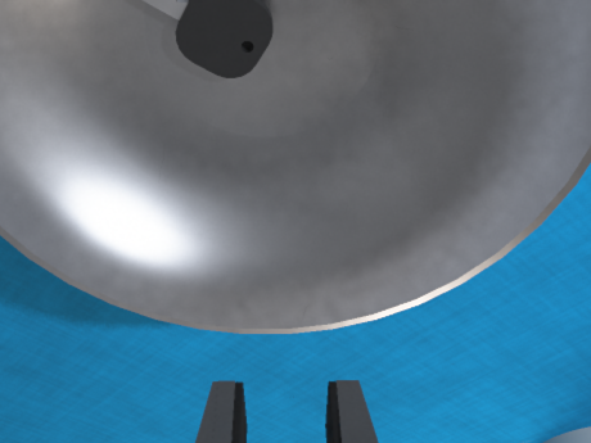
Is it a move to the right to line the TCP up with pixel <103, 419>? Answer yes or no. no
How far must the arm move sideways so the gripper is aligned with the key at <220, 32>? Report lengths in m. left 0.020 meters
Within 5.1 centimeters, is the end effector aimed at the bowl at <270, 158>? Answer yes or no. yes
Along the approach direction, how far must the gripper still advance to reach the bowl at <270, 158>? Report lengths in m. 0.121 meters
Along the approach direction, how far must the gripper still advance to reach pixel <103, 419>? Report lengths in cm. 12.9 centimeters
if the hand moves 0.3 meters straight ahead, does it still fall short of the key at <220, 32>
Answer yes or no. no
